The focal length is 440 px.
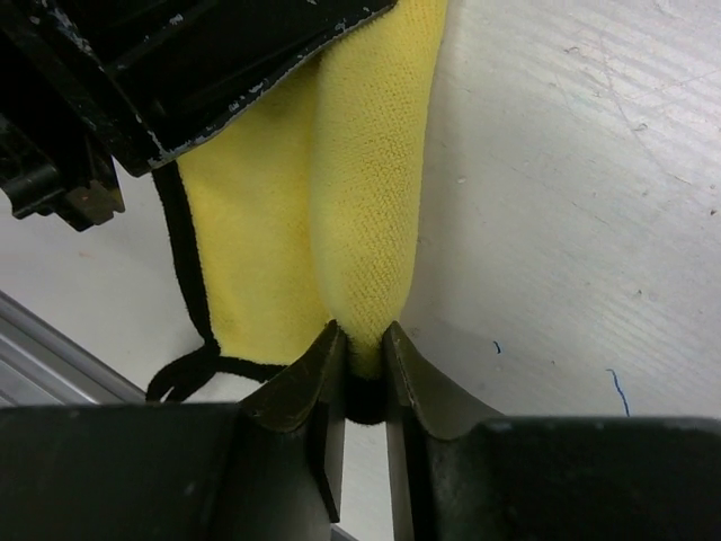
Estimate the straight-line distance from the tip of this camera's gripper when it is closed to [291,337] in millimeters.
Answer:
39

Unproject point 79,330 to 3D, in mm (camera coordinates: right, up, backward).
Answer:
(-156, -28, -235)

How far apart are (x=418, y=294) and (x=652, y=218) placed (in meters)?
0.08

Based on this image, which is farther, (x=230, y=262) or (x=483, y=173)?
(x=230, y=262)

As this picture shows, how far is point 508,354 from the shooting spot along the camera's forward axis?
16.0cm

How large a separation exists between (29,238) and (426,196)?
208 mm

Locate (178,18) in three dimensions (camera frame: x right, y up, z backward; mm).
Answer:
(-41, 55, -93)

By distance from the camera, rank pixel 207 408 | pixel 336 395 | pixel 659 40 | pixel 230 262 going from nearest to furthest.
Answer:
pixel 207 408 < pixel 336 395 < pixel 659 40 < pixel 230 262

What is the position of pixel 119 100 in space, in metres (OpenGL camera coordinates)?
(-0.051, 0.036, -0.090)

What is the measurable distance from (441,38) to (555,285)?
8.6cm

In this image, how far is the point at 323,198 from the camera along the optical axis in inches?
5.31

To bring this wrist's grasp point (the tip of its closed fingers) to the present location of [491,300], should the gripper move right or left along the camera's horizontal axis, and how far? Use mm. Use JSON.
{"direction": "right", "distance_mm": 44}

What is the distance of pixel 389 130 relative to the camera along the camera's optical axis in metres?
0.13

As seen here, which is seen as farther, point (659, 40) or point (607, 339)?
point (607, 339)

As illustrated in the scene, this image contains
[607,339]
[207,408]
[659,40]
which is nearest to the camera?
[207,408]

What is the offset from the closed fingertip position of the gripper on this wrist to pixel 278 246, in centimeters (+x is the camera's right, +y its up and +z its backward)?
(-3.2, 2.9, -1.5)

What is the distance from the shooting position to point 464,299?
0.16 meters

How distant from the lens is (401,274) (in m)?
0.14

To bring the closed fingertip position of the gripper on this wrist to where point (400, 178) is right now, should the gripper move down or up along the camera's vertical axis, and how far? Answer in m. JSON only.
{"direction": "up", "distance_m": 0.047}

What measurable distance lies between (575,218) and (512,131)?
0.03 meters

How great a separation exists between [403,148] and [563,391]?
0.10m

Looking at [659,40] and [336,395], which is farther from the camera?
[659,40]

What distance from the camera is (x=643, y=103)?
0.407ft

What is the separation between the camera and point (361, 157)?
0.13m

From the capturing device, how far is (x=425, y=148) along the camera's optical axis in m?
0.15

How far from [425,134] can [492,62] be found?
2.9 cm

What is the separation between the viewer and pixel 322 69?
0.13 m
